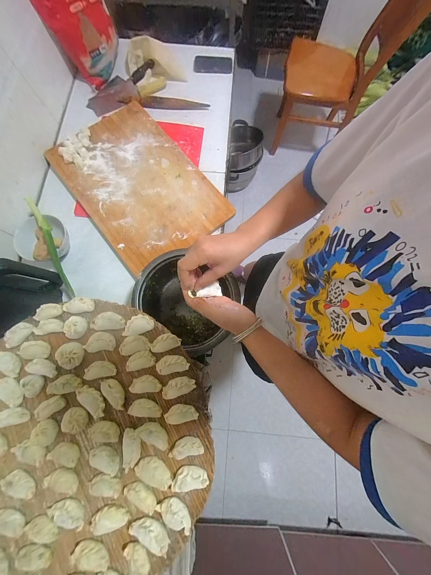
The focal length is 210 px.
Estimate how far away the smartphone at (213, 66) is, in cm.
82.2
